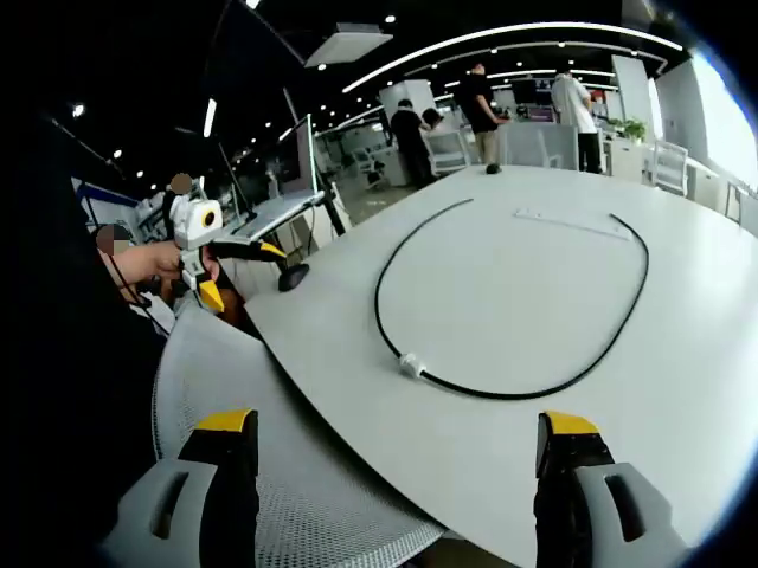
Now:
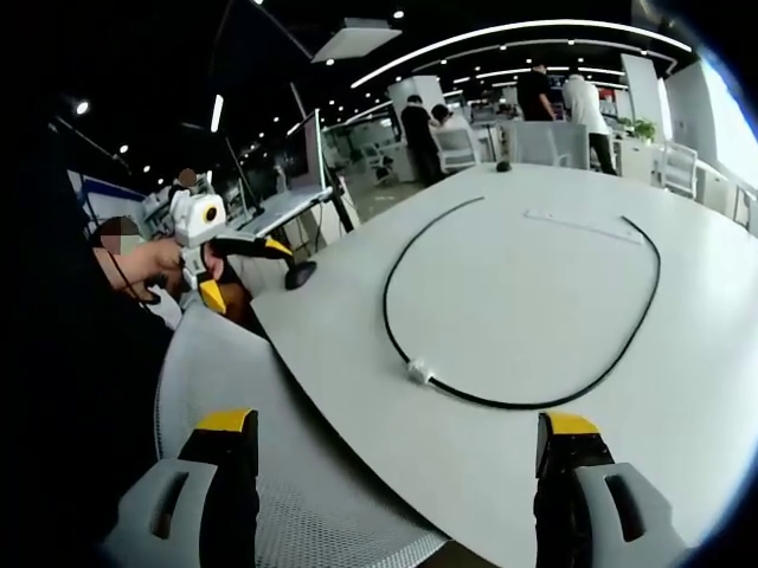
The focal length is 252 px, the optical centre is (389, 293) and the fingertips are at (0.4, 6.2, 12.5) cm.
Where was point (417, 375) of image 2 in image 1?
[409, 369]
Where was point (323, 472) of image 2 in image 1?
[320, 468]
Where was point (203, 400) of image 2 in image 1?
[200, 401]
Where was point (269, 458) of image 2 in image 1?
[267, 457]
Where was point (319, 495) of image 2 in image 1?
[316, 492]
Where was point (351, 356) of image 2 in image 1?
[344, 354]
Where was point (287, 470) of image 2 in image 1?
[284, 468]
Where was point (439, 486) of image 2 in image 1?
[435, 478]
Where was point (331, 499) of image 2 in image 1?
[328, 494]
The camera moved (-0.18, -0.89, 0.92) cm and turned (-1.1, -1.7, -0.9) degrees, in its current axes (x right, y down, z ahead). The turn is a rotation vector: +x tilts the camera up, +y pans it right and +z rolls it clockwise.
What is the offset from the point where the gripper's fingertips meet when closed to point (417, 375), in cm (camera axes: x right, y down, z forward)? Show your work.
In image 1: (409, 369)
Lens distortion: small
Corrected for the turn = (409, 369) rotated by (1.1, 1.7, 0.9) degrees = (415, 364)
Disparity in y = 364 - 375 = -11 px
Pixels from centre = 364 - 293 = 71 px
Depth = (focal length × move down - pixels from centre × move ahead) / disparity = (252 × (-0.89) - 71 × 0.92) / (-11) = (-224.28 - 65.32) / (-11) = -289.6 / (-11) = 26.3 cm
Right of the camera ≈ 3.1 cm
Down from the camera ≈ 8.9 cm
From the fingertips = (right, down, depth) - fingertips = (3.1, 8.9, 26.3) - (0.4, 6.2, 12.5) = (2.7, 2.7, 13.8) cm
Would closing now pinch that exact spot? no
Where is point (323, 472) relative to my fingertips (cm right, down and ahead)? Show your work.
In image 1: (320, 468)
Lens distortion: too large to triangulate
Depth by eye ≈ 20.2 cm
Right of the camera ≈ -6.7 cm
Down from the camera ≈ 18.2 cm
From the fingertips = (right, down, depth) - fingertips = (-6.7, 18.2, 20.2) - (0.4, 6.2, 12.5) = (-7.1, 12.0, 7.7) cm
Would closing now pinch that exact spot? no
